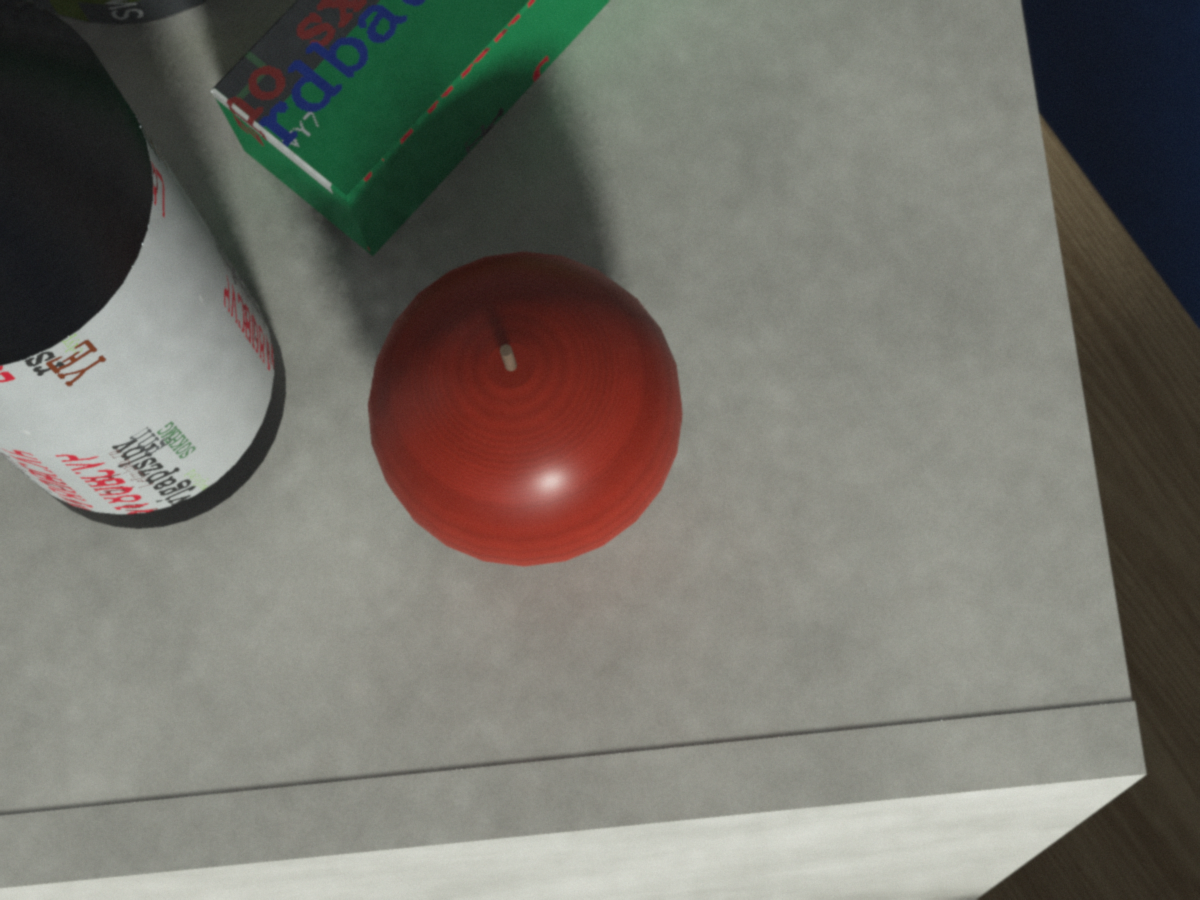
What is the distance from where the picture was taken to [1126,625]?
41.73 inches

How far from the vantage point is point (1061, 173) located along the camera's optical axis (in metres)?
1.124

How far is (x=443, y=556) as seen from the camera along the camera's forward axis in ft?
1.703

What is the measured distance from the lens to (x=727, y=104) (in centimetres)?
54.5

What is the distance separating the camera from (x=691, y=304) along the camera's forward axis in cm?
53.2

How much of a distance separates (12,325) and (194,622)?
0.466ft

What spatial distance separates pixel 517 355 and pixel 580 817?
0.362 ft

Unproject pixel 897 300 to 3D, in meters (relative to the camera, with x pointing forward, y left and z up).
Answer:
(0.529, -0.071, 0.036)

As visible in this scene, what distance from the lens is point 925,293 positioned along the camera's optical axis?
0.529m

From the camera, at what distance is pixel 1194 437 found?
108.3 centimetres

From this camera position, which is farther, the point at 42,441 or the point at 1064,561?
the point at 1064,561

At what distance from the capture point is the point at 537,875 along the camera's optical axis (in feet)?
1.954

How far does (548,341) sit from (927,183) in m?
0.123

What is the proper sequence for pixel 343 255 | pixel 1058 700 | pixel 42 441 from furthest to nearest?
1. pixel 343 255
2. pixel 1058 700
3. pixel 42 441

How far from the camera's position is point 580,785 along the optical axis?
0.502 metres

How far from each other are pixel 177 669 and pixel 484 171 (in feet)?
0.466

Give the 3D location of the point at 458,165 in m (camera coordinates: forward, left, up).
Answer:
(0.546, 0.035, 0.070)

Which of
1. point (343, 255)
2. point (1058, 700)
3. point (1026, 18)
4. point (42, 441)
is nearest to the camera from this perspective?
point (42, 441)

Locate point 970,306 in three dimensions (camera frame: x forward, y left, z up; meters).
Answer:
(0.527, -0.088, 0.034)

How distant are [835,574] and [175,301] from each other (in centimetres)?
16.8

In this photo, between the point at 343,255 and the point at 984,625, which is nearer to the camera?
the point at 984,625

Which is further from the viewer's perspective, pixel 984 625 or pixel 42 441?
pixel 984 625

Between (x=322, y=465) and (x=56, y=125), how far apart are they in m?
0.162
